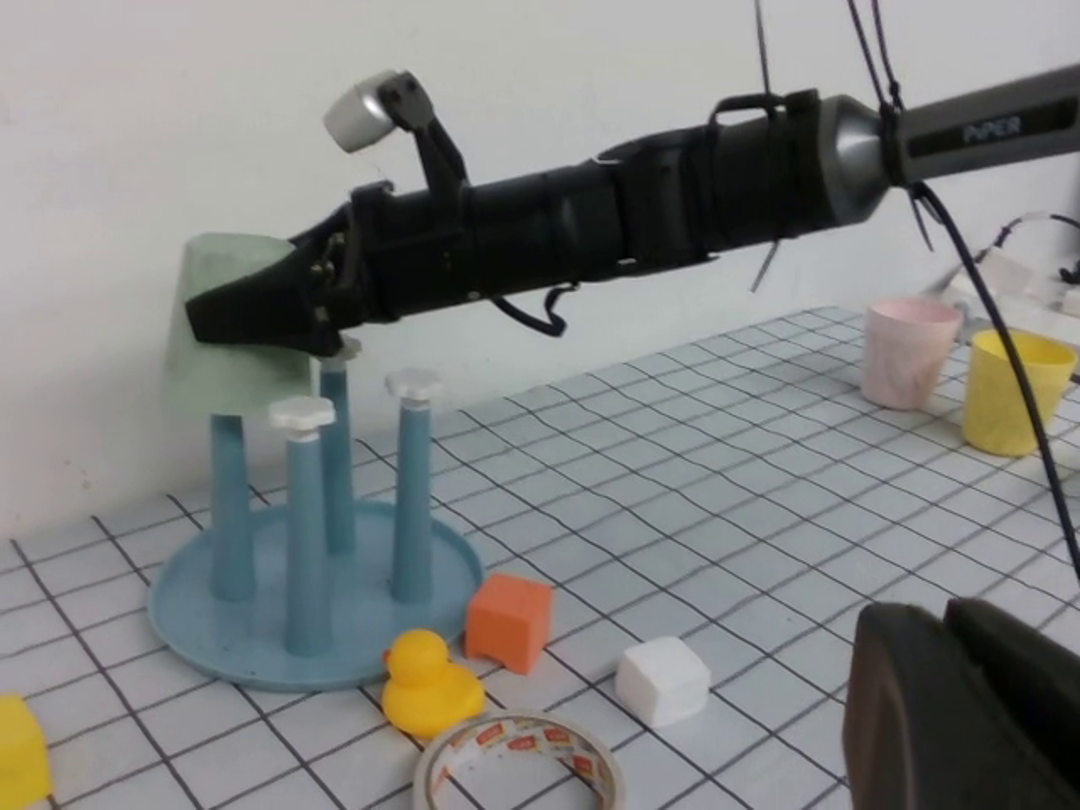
Does the pink cup located at [908, 351] have a width larger than 5.9 centimeters? (yes/no)
=> yes
Need depth of the pink cup located at [908, 351] from the camera. Reply in plain English.
=> I'd say 96.0 centimeters.
